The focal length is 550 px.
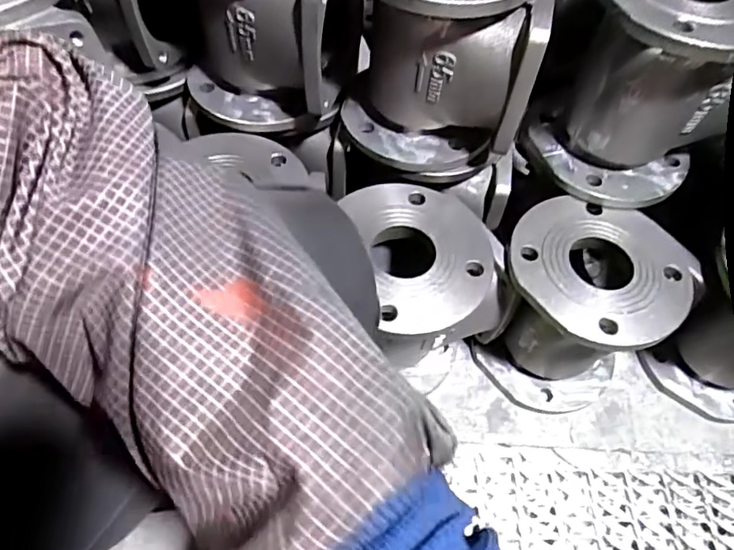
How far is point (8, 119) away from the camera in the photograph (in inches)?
6.41

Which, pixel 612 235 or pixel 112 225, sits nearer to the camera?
pixel 112 225

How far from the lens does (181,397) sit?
0.164m

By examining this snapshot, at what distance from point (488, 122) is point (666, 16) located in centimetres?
16.6

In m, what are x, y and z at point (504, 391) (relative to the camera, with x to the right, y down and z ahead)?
(0.168, 0.143, 0.674)

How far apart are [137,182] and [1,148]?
3.8cm

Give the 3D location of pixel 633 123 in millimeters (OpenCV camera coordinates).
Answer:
(259, -147, 535)

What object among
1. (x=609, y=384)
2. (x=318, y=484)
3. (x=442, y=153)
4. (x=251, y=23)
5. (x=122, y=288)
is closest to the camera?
(x=318, y=484)

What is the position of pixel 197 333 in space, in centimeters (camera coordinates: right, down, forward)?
(-5.3, 1.8, 17.1)

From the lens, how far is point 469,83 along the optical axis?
1.689 ft

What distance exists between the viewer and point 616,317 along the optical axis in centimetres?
51.6

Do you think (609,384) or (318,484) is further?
(609,384)

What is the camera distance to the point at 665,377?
673 millimetres

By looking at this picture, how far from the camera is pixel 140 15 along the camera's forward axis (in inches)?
22.99

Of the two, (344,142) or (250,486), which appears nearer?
(250,486)

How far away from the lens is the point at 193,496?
6.76 inches

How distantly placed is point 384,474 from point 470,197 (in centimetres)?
55.6

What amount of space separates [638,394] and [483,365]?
0.644ft

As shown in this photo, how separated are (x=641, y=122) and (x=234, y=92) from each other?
1.408ft

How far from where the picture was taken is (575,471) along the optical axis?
440 mm

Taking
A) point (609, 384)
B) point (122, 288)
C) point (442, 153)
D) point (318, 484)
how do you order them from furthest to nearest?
point (609, 384)
point (442, 153)
point (122, 288)
point (318, 484)

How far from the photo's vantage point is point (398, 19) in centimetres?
55.3

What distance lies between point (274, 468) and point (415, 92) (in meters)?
0.482
